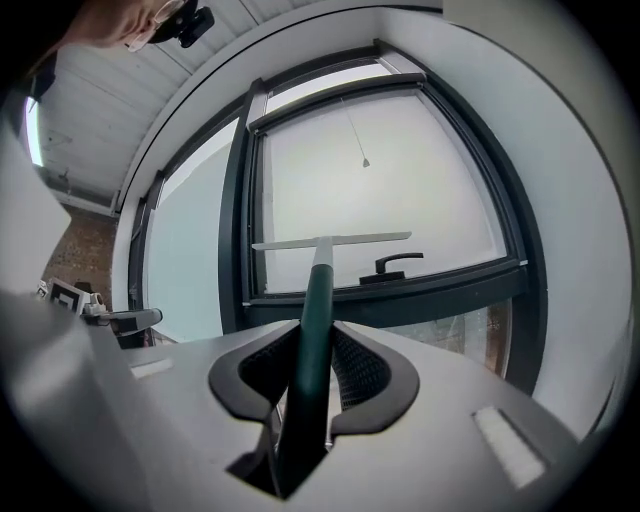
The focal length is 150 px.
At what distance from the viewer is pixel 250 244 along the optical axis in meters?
0.475

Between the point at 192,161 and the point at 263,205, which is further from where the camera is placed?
the point at 192,161

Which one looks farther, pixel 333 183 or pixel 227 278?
pixel 333 183

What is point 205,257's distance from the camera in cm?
65.3

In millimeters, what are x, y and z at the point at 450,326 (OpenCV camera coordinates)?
(364, 206, 318)

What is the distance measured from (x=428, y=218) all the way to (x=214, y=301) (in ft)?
2.880

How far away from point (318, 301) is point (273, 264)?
0.437 m

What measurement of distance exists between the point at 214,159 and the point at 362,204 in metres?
1.006

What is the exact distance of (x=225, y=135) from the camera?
32.25 inches

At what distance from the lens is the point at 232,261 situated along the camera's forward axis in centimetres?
44.0

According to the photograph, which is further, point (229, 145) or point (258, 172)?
point (229, 145)

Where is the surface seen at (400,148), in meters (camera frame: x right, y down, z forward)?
(0.280, -0.358, 0.426)

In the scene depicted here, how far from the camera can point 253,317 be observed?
0.430 meters

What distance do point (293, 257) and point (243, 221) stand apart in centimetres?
21.2

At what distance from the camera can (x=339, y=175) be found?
0.485 metres

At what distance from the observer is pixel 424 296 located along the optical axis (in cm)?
30.5

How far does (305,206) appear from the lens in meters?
0.508

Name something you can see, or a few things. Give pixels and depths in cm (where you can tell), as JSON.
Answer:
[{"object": "white blade", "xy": [335, 241]}, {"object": "handle", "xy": [309, 344], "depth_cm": 8.5}]
